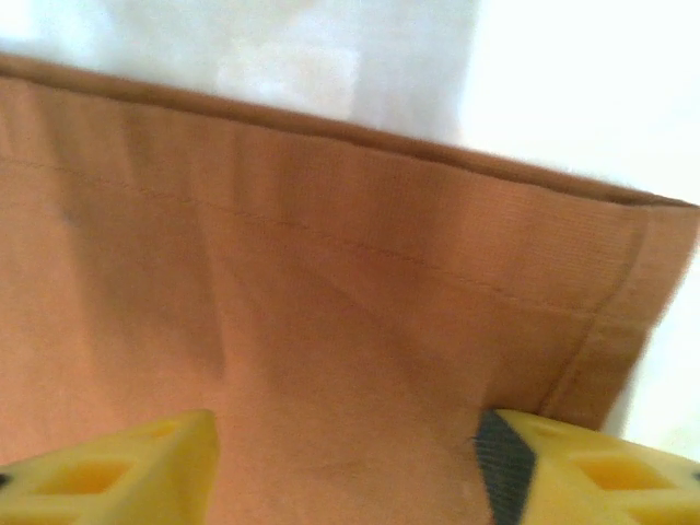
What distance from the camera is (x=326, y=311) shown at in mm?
95

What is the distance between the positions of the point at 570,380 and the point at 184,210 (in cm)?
8.9

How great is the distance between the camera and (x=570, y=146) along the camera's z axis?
72mm

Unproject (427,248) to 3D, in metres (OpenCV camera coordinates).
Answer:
(0.015, -0.004, 0.083)

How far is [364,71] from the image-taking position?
7.8cm

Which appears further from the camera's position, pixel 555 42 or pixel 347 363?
pixel 347 363

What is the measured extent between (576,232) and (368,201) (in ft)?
0.125

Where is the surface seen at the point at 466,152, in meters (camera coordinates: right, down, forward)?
(0.021, -0.021, 0.077)

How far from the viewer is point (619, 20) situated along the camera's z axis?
65 millimetres

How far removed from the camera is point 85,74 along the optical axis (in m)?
0.093

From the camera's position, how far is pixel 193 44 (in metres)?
0.085

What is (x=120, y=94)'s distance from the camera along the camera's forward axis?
91 mm

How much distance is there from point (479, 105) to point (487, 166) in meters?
0.011

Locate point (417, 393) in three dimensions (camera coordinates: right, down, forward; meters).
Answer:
(0.015, 0.028, 0.095)

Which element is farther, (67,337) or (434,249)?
(67,337)

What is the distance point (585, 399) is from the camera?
0.281 feet

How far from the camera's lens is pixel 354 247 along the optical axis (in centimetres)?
8.7

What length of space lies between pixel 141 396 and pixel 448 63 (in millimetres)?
118

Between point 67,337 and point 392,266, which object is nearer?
point 392,266

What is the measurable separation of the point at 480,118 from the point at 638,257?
36 mm

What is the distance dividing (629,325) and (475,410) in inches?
1.35
